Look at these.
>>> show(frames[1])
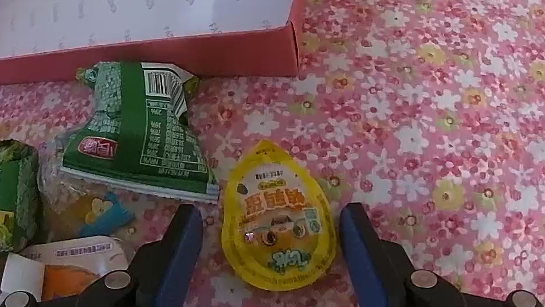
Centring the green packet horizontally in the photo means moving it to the right.
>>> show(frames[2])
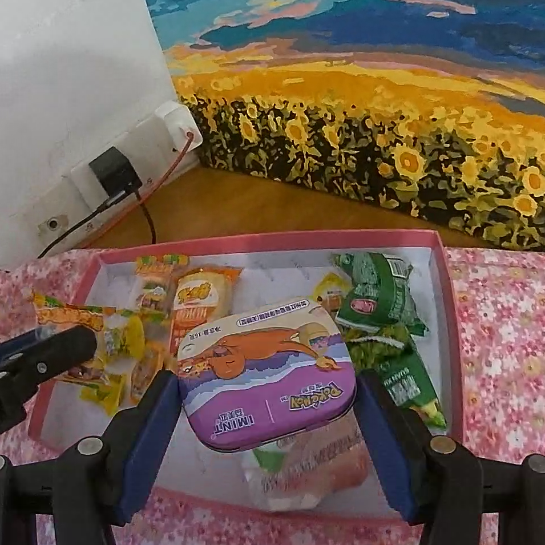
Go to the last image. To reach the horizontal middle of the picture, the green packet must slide left.
